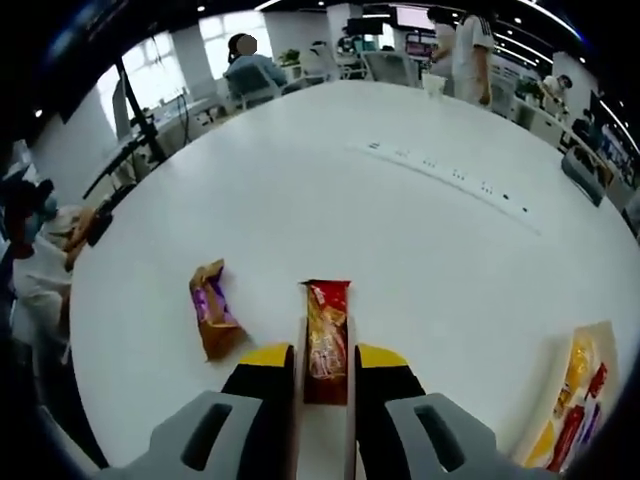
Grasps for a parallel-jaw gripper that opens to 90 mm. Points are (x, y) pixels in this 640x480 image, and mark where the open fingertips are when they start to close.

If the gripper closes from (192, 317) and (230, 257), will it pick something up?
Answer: Yes

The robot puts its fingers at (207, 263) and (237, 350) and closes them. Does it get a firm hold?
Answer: Yes

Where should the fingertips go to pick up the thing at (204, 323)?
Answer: [[192, 317], [240, 295]]

